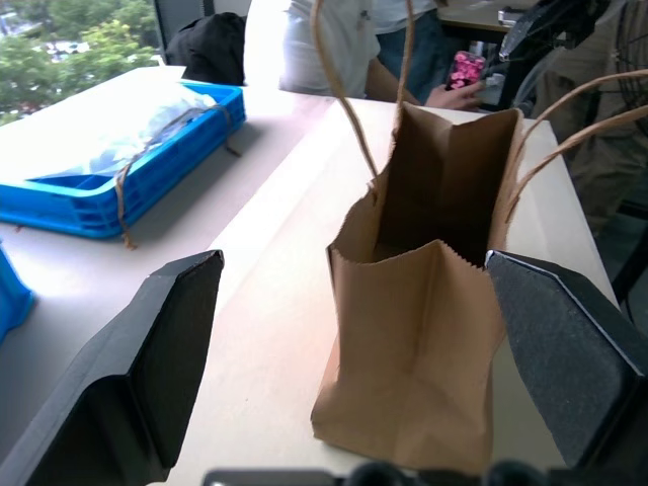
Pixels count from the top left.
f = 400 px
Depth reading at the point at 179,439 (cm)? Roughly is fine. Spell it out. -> Seven centimetres.
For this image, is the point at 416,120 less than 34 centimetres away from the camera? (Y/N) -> Y.
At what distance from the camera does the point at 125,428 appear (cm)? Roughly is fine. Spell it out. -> Six centimetres.
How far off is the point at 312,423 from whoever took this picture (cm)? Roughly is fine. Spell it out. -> Twenty-three centimetres.
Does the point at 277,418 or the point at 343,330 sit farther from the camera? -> The point at 277,418.
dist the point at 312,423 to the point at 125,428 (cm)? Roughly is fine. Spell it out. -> Nineteen centimetres.
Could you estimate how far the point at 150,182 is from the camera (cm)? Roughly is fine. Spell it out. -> Forty-three centimetres.
